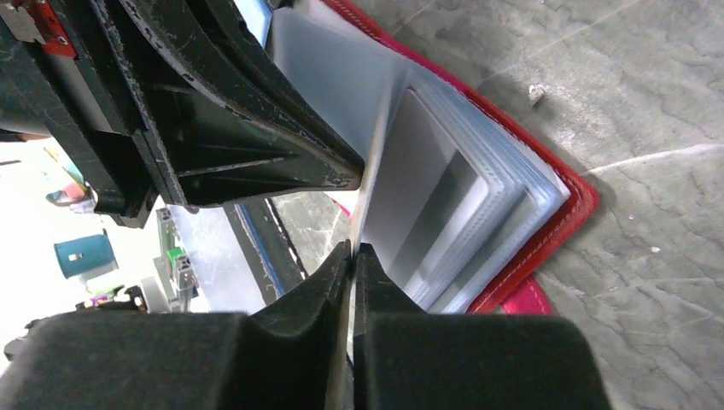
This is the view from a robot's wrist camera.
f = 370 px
Weighing pixel (654, 53) against pixel (225, 151) for camera distance, the nearer is pixel (654, 53).
From the viewpoint of this photo, pixel (340, 289) is 0.09 m away.
As the crow flies, pixel (225, 151) to pixel (340, 289) is 0.09 m.
As far as I can tell, pixel (149, 36) is 0.10 m from the camera.
From the viewpoint of this photo, pixel (590, 137) is 0.11 m away.
